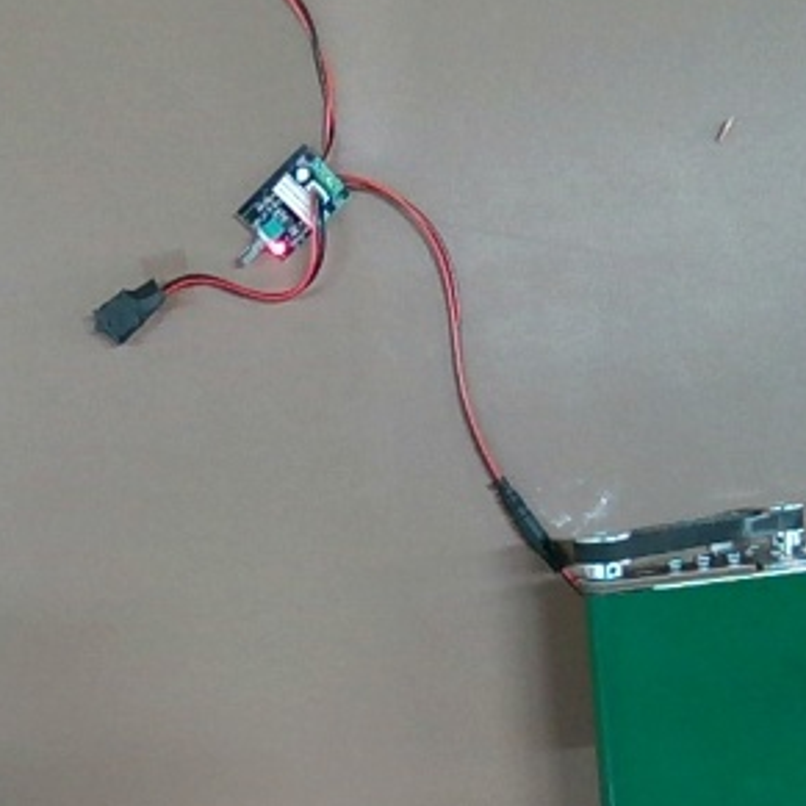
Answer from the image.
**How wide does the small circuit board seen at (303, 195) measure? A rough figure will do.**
4 centimeters, roughly.

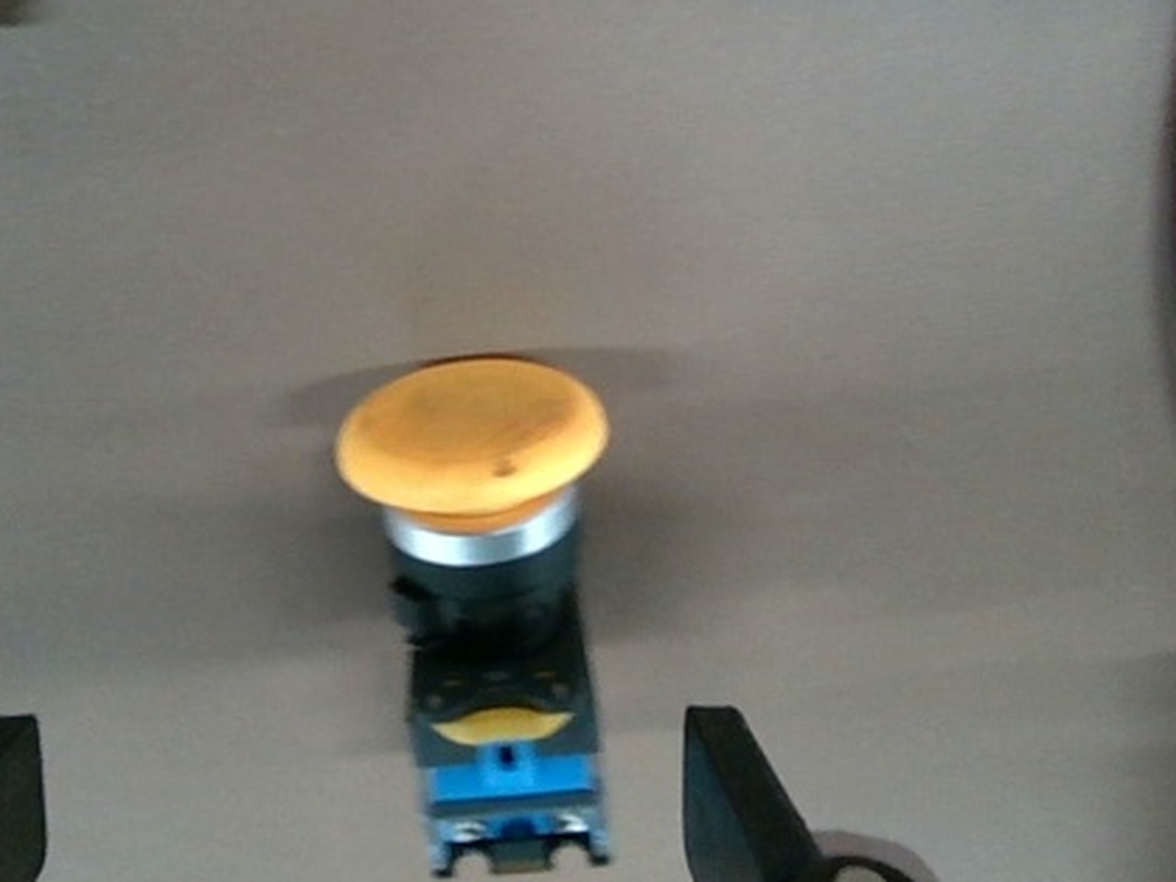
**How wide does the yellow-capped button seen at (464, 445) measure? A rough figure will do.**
4 centimeters, roughly.

